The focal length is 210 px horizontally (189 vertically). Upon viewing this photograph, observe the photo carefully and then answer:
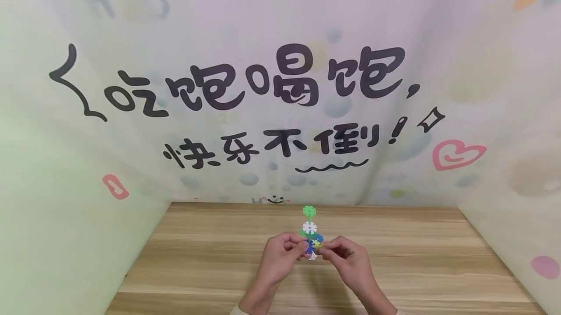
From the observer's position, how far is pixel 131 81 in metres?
0.416

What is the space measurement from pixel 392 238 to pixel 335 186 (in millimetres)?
239

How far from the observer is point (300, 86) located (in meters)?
0.432

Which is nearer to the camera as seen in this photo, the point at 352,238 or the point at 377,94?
the point at 377,94

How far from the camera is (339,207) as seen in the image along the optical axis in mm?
733

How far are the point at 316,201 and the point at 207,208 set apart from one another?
384 millimetres

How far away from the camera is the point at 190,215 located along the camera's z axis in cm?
70.8

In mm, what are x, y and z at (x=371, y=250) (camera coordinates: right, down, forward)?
(260, 299, 605)

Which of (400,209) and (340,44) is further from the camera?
(400,209)

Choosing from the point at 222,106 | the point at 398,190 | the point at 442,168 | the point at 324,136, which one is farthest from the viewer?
the point at 398,190

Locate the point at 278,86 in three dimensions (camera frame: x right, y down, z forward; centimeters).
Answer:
(-0.6, -16.5, 44.0)

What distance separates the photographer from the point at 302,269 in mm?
556

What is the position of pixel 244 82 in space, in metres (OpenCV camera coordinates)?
(-0.077, -0.171, 0.433)

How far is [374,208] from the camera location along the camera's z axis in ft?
2.345

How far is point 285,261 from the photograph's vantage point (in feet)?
1.316

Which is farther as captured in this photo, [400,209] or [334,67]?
[400,209]

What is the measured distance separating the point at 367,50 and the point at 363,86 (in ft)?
0.230

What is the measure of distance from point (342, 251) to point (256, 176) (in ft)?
1.061

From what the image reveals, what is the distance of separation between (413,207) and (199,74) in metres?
0.784

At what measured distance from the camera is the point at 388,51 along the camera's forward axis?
0.377 m

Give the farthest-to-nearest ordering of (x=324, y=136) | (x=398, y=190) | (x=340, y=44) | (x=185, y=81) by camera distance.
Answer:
(x=398, y=190) > (x=324, y=136) > (x=185, y=81) > (x=340, y=44)

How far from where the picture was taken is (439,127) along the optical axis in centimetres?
53.0

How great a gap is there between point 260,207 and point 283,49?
0.549 meters
